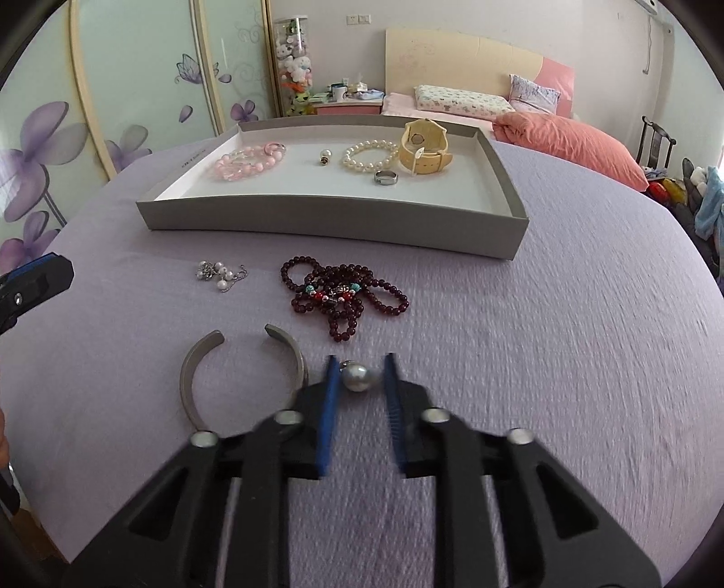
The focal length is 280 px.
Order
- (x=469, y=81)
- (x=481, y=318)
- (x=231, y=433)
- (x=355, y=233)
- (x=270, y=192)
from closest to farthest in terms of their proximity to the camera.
1. (x=231, y=433)
2. (x=481, y=318)
3. (x=355, y=233)
4. (x=270, y=192)
5. (x=469, y=81)

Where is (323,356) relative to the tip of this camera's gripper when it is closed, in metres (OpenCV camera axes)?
(-0.020, -0.006, 0.005)

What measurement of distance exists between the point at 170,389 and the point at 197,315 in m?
0.050

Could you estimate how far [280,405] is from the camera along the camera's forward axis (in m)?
0.118

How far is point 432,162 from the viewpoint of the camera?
235 millimetres

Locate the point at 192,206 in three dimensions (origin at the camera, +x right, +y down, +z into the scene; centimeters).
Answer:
(-13.2, -6.8, 18.3)

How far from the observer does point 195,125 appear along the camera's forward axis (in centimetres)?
108.2

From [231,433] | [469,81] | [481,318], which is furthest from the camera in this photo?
[469,81]

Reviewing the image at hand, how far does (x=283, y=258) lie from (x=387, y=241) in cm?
7.0

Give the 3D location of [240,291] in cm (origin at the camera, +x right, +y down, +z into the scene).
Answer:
(-7.5, -0.1, 16.2)

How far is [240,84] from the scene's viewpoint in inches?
50.95

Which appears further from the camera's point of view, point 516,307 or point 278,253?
point 278,253

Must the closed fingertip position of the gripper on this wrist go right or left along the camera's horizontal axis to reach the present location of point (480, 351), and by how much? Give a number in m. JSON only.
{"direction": "right", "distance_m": 0.060}

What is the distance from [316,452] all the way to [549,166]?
1.365 ft

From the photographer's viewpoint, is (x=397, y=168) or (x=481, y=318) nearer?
(x=481, y=318)

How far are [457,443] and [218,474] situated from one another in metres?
0.064

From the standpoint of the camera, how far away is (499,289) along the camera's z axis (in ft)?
0.516

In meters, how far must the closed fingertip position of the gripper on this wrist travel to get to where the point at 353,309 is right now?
0.033

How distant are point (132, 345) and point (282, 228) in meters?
0.135

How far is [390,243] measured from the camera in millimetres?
181

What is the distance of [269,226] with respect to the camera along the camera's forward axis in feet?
0.620

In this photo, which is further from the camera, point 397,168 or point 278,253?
point 397,168

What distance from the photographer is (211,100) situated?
1110 mm

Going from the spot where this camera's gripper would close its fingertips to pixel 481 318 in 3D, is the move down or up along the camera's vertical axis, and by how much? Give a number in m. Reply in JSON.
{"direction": "up", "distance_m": 0.023}

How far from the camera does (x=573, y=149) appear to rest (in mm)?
734

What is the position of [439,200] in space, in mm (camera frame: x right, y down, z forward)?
(64, -77, 216)

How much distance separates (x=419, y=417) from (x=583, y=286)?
17.0cm
